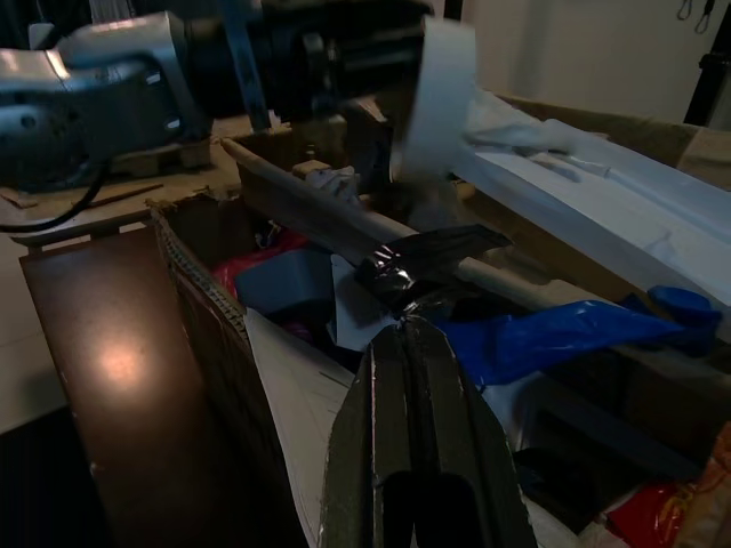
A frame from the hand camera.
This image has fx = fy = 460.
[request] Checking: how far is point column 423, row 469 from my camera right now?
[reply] around 6.8 cm
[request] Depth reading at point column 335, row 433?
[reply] around 7.8 cm
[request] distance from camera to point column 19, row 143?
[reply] around 20.3 cm
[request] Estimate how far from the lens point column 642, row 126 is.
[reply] around 36.6 cm
